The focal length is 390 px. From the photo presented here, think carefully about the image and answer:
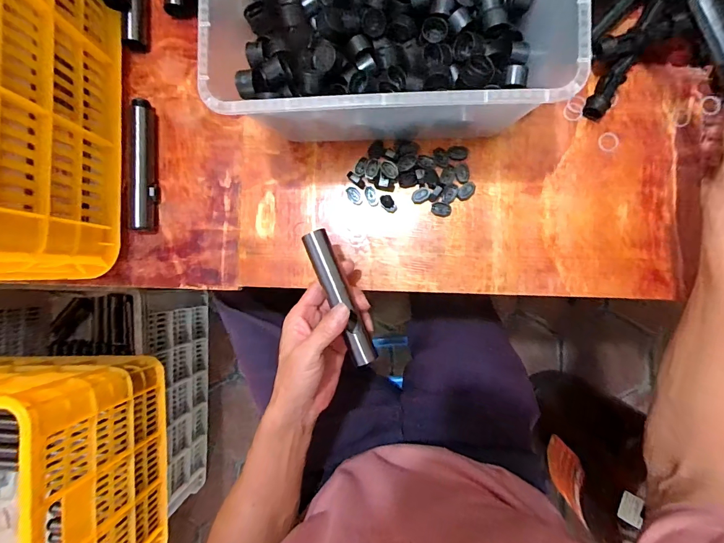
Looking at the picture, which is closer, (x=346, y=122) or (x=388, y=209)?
(x=346, y=122)

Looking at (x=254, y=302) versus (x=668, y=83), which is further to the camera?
(x=254, y=302)

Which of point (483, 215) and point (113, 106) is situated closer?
point (483, 215)

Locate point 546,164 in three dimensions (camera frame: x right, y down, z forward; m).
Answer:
(0.201, -0.117, 0.421)

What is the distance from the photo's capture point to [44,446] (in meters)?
0.542

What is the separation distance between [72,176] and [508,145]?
18.26 inches

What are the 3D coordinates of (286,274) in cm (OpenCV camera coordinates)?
(-8.8, 0.3, 44.9)

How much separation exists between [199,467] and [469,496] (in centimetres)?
90.2

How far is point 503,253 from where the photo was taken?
0.419 meters

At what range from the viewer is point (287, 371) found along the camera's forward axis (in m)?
0.372

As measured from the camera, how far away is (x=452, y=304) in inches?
25.21

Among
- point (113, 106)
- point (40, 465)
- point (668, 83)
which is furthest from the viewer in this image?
point (40, 465)

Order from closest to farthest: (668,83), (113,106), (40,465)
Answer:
1. (668,83)
2. (113,106)
3. (40,465)

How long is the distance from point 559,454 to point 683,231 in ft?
1.684

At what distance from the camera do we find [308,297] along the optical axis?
403 millimetres

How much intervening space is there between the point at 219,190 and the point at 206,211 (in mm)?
29

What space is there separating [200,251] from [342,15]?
0.298m

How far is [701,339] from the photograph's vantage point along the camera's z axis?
349mm

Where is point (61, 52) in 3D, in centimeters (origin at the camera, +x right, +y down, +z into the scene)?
(-29.8, -21.8, 38.3)

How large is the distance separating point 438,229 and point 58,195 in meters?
0.387

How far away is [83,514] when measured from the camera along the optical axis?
605 millimetres

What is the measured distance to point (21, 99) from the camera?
34.2 cm

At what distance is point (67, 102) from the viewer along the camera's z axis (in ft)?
1.295
